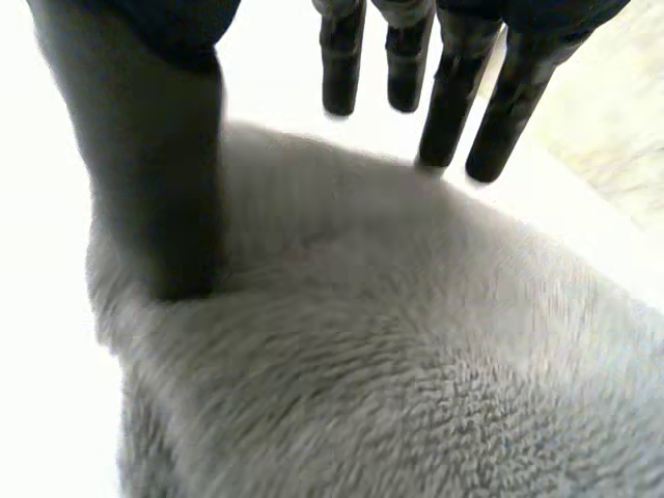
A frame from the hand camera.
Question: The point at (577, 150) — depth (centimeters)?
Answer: Close to 61.3 cm.

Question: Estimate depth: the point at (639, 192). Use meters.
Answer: Depth: 0.538 m.

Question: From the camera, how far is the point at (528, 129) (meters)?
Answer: Close to 0.683 m.

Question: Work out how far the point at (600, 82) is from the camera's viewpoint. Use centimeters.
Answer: That's 59.1 cm.

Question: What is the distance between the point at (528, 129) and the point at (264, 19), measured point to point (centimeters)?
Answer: It's about 46.0 cm.

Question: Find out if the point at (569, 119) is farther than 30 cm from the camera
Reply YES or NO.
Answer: YES

